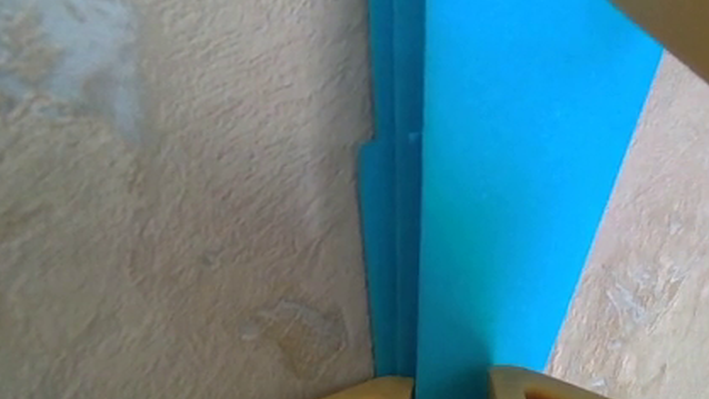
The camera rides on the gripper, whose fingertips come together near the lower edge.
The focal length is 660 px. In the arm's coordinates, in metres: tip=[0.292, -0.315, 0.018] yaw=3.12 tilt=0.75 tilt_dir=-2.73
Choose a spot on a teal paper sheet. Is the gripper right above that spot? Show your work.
Teal paper sheet: at (526, 75)
Going straight down, the gripper lands at: (445, 396)
Gap right in the image ≈ 0.006 m
Gap up in the image ≈ 0.045 m
Image right, in the arm's axes = (cos(yaw), sin(yaw)) = (cos(3.12), sin(3.12)) = (-1.000, 0.022)
Image up, in the arm's axes = (-sin(yaw), cos(yaw)) = (-0.022, -1.000)
Move = gap right × image right + gap up × image up = 0.006 × (-1.000, 0.022) + 0.045 × (-0.022, -1.000) = (-0.007, -0.045) m
Target = tip + move = (0.292, -0.315) + (-0.007, -0.045) = (0.285, -0.360) m
Distance to move = √((-0.007)² + (-0.045)²) = 0.046 m
Lined up (within 0.02 m)? 0.046 ≥ 0.02, so no
